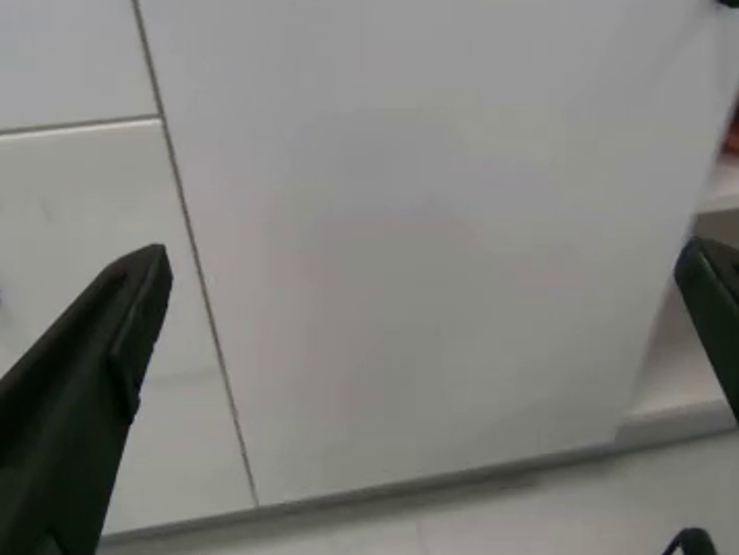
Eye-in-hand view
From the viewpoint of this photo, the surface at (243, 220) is 440 millimetres away.
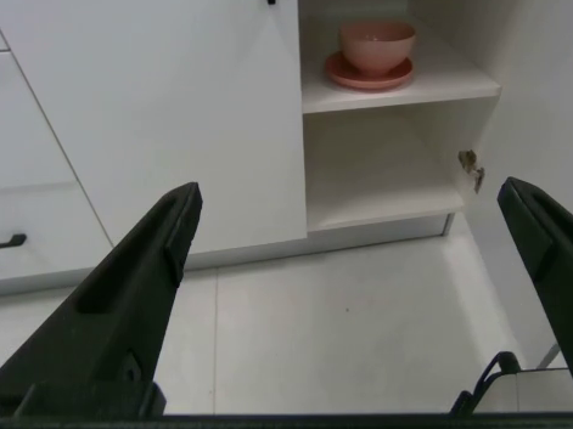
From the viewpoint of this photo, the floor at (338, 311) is 808 millimetres away.
